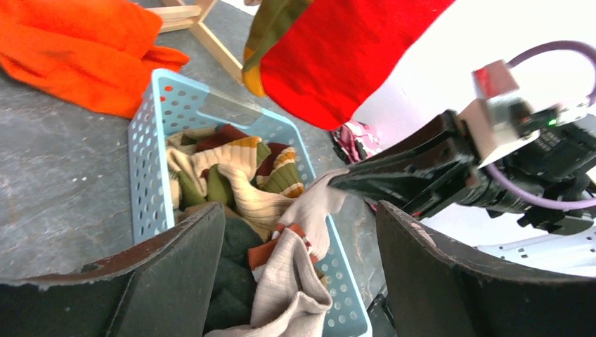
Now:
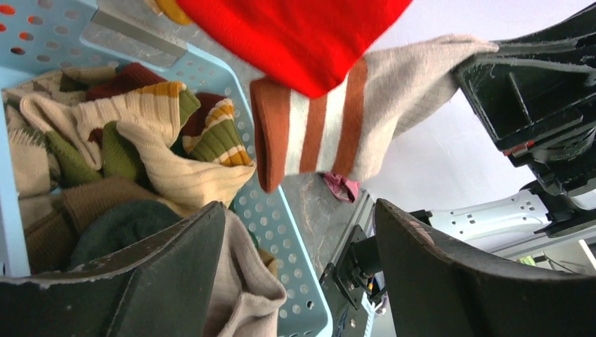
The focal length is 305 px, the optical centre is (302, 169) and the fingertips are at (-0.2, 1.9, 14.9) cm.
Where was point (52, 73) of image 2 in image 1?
[177, 133]
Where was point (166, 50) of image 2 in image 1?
[248, 114]
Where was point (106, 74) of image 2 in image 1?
[208, 132]
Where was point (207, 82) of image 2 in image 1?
[276, 135]
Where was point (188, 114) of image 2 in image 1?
[261, 159]
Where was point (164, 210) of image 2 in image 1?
[244, 225]
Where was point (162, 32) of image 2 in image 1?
[246, 102]
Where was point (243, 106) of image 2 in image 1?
[303, 152]
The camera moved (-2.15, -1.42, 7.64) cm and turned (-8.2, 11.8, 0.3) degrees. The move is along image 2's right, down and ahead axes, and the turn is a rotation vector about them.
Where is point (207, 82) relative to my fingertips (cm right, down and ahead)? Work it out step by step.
In image 1: (276, 135)
Lens distortion: small
With the camera's turn undone = (276, 135) rotated by (8.2, -11.8, -0.3) degrees = (209, 88)
Disparity in y = 88 - 82 = 6 px, too small to triangulate
Depth ≈ 33.4 cm
Right of the camera = (x - centre x) * depth / focal length = (207 - 302) * 33.4 / 305 = -10.4 cm
Down from the camera = (y - centre y) * depth / focal length = (82 - 169) * 33.4 / 305 = -9.5 cm
Offset = (right, down, depth) - fingertips = (-10.4, -9.5, 33.4) - (-0.2, 1.9, 14.9) = (-10.2, -11.4, 18.5) cm
Between the fingers? no
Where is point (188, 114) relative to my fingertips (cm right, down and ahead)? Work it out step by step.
In image 1: (261, 159)
Lens distortion: small
With the camera's turn undone = (261, 159) rotated by (8.2, -11.8, -0.3) degrees = (193, 113)
Disparity in x = 193 - 188 = 5 px, too small to triangulate
Depth ≈ 27.7 cm
Right of the camera = (x - centre x) * depth / focal length = (188 - 302) * 27.7 / 305 = -10.4 cm
Down from the camera = (y - centre y) * depth / focal length = (114 - 169) * 27.7 / 305 = -5.0 cm
Offset = (right, down, depth) - fingertips = (-10.4, -5.0, 27.7) - (-0.2, 1.9, 14.9) = (-10.2, -6.9, 12.8) cm
Between the fingers? no
